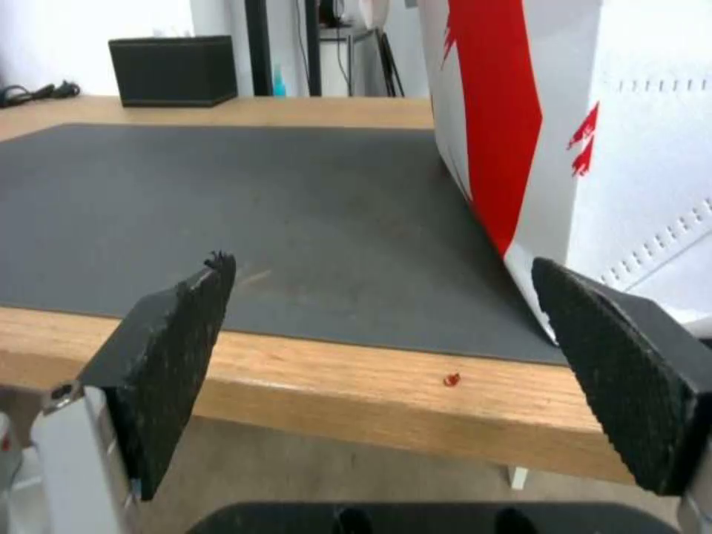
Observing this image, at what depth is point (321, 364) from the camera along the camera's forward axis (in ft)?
0.612

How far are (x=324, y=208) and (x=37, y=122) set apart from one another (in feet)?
2.251

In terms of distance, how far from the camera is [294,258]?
0.877 feet

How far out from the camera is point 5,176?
422mm

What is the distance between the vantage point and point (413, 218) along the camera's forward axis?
0.312m

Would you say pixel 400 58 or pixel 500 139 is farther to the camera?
pixel 400 58

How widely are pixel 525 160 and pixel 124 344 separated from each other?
0.185 metres

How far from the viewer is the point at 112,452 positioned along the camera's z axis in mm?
68

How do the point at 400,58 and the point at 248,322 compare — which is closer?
the point at 248,322

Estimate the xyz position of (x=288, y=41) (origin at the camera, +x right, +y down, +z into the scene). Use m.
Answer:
(-0.243, -0.576, 1.241)

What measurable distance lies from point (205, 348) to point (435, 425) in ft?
0.359

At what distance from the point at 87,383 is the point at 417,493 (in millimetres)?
1054

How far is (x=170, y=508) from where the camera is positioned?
0.982m

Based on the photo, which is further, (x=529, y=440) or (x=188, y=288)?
(x=529, y=440)

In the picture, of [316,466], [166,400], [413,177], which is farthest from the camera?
[316,466]

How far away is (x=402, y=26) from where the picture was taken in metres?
2.699

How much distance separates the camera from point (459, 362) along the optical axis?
0.608 feet

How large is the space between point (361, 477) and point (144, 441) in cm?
105.1

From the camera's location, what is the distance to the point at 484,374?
17.9cm

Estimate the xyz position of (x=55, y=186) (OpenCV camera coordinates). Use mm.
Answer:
(-338, -65, 399)

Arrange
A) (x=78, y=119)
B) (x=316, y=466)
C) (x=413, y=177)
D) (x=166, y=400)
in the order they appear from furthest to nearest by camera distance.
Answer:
(x=316, y=466) > (x=78, y=119) > (x=413, y=177) > (x=166, y=400)

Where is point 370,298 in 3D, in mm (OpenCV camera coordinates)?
(8, 16, 228)

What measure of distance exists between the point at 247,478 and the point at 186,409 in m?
1.076
